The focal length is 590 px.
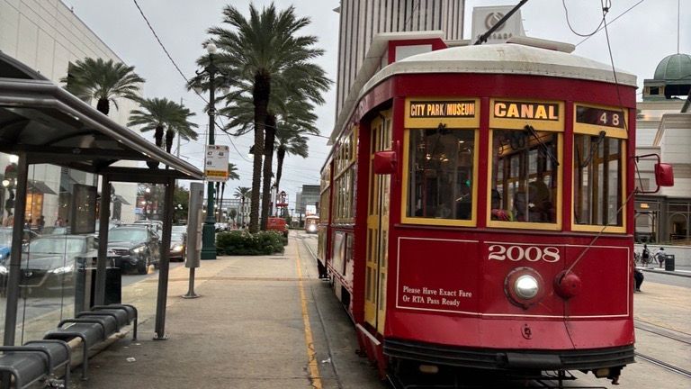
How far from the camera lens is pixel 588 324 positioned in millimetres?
5000

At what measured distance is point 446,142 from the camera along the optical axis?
17.1ft

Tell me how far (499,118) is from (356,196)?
6.89ft

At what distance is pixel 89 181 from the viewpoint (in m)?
7.84

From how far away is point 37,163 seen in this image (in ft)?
19.4

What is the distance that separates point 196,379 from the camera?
6117 mm

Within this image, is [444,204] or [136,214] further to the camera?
[136,214]

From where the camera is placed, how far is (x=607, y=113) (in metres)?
5.29

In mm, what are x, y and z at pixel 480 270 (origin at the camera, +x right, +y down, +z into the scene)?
(1135, 641, 4977)

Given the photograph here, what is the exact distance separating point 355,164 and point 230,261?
15645mm

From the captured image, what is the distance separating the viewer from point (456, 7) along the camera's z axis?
1975 inches

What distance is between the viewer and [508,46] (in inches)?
214

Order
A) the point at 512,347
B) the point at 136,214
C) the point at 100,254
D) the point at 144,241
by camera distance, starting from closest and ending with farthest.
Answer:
the point at 512,347, the point at 100,254, the point at 144,241, the point at 136,214

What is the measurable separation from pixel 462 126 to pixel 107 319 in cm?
451

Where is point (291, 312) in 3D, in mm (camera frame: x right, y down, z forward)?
(-961, 2107, 10586)

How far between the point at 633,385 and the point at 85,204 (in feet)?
22.5

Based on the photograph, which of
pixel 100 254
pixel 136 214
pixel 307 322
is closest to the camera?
pixel 100 254

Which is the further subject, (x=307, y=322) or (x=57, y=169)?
(x=307, y=322)

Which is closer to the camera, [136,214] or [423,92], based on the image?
[423,92]

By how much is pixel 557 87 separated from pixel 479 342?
7.50 feet

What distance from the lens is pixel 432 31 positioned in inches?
522

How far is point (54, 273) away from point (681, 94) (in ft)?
249

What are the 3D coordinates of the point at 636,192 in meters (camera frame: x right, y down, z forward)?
(2.63, -0.02, 5.32)
